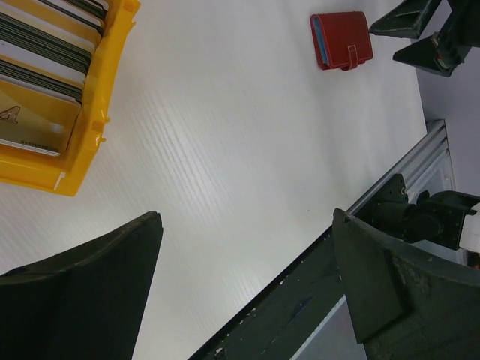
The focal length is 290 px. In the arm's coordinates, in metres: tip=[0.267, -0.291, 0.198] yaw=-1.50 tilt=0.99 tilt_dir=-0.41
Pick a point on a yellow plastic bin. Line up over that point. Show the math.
Yellow plastic bin: pixel (58, 175)
Spot straight below the gripper: (146, 194)
Error right in the image ~ -0.078 m
Error up in the image ~ 0.021 m
Image right, in the arm's axes = (cos(yaw), sin(yaw)) = (cos(-1.50), sin(-1.50)) = (0.071, -0.997)
Image up, in the arm's axes = (-sin(yaw), cos(yaw)) = (0.997, 0.071)
Move = error right * image right + error up * image up = -0.078 * (0.071, -0.997) + 0.021 * (0.997, 0.071) = (0.015, 0.079) m
Target = tip + move = (0.267, -0.291) + (0.015, 0.079) = (0.282, -0.212) m
Distance to move = sqrt(0.015**2 + 0.079**2) = 0.080 m
Lined up to begin with (within 0.02 m)? 0.080 >= 0.02, so no
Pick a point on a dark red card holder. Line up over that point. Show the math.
Dark red card holder: pixel (342, 43)
Spot straight below the gripper: (146, 194)
Error right in the image ~ 0.271 m
Error up in the image ~ 0.206 m
Image right, in the arm's axes = (cos(yaw), sin(yaw)) = (cos(-1.50), sin(-1.50)) = (0.071, -0.997)
Image up, in the arm's axes = (-sin(yaw), cos(yaw)) = (0.997, 0.071)
Move = error right * image right + error up * image up = 0.271 * (0.071, -0.997) + 0.206 * (0.997, 0.071) = (0.225, -0.256) m
Target = tip + move = (0.267, -0.291) + (0.225, -0.256) = (0.492, -0.547) m
Distance to move = sqrt(0.225**2 + (-0.256)**2) = 0.341 m
Lined up to begin with (within 0.02 m)? 0.341 >= 0.02, so no
